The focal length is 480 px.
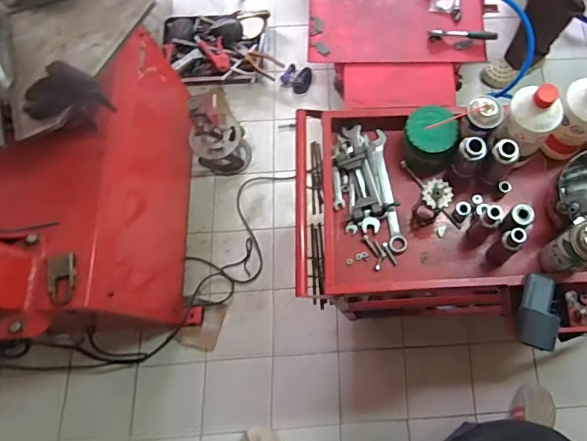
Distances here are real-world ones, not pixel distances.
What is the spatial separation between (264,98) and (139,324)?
2.901ft

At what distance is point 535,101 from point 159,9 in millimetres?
1749

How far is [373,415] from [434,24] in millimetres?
1301

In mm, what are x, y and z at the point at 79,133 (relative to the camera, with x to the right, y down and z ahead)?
(-437, -189, 1111)

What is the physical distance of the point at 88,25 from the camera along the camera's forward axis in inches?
43.55

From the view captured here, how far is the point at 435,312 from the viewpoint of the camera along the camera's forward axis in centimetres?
140.2

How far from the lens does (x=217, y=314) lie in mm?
1618

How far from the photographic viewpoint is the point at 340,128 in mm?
959

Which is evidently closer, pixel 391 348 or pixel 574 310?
pixel 574 310

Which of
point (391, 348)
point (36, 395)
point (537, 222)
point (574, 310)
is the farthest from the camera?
point (36, 395)

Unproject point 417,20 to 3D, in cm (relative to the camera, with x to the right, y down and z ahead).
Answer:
(44.0, -70.3, 157.8)

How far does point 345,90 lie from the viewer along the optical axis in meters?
1.581

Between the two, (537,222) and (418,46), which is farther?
(418,46)

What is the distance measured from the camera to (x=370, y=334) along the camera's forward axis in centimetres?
149.8

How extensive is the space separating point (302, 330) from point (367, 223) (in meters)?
0.746

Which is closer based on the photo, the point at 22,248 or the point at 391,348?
the point at 22,248

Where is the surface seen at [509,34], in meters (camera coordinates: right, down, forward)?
(0.799, -0.687, 1.600)

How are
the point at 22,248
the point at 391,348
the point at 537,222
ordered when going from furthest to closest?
the point at 391,348
the point at 22,248
the point at 537,222

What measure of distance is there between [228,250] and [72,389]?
59.3cm

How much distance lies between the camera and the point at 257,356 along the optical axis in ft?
5.122

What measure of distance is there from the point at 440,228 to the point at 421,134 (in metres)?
0.185

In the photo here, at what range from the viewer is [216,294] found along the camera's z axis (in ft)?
5.342

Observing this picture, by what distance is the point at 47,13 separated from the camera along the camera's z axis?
1.135 metres
